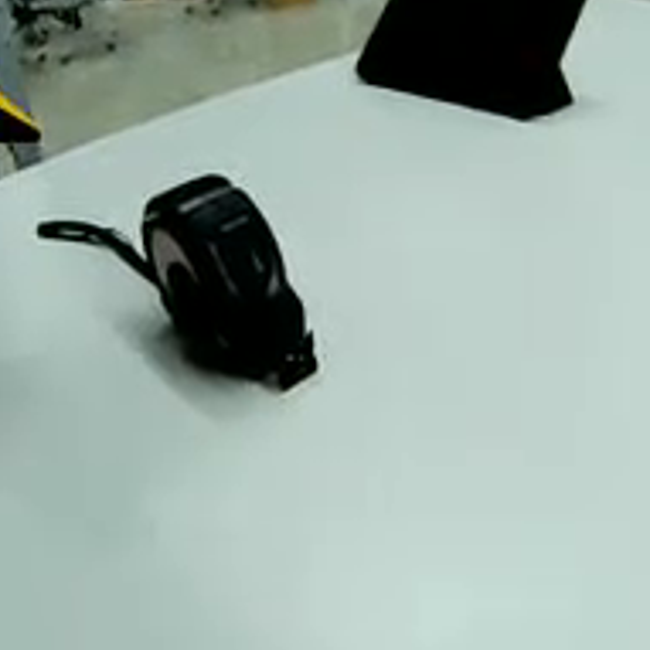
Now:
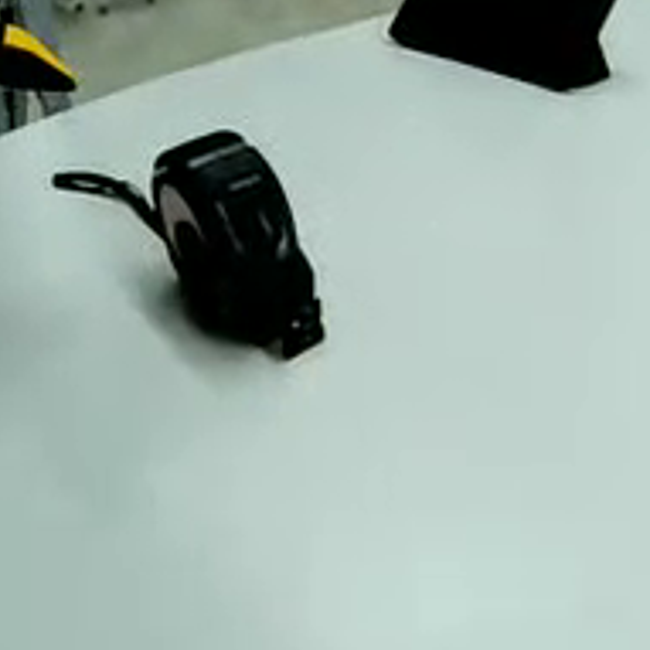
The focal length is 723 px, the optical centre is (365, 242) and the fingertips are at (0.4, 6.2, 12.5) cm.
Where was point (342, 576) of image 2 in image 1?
[349, 591]
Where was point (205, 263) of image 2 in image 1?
[199, 303]
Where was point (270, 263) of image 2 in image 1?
[262, 300]
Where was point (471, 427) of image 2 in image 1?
[465, 443]
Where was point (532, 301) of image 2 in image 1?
[515, 321]
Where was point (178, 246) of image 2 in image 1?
[171, 288]
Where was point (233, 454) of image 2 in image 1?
[230, 485]
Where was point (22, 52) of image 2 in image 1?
out of view
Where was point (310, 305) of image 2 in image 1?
[303, 339]
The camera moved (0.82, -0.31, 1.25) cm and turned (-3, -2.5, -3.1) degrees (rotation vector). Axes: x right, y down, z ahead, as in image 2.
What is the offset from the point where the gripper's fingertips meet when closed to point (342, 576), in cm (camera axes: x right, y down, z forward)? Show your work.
Same point in image 1: (349, 591)
Lens distortion: too large to triangulate
Estimated depth: about 23.1 cm
Right of the camera: about -0.8 cm
Down from the camera: about 11.6 cm
Offset = (right, down, depth) - fingertips = (-0.8, 11.6, 23.1) - (0.4, 6.2, 12.5) = (-1.2, 5.4, 10.6) cm
Would the fingertips close on that exact spot? no
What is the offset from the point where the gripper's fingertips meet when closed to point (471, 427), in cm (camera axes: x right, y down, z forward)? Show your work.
Same point in image 1: (465, 443)
Lens distortion: too large to triangulate
Estimated depth: about 28.8 cm
Right of the camera: about 4.3 cm
Down from the camera: about 7.6 cm
Offset = (right, down, depth) - fingertips = (4.3, 7.6, 28.8) - (0.4, 6.2, 12.5) = (3.9, 1.4, 16.3) cm
Would the fingertips close on that exact spot? no
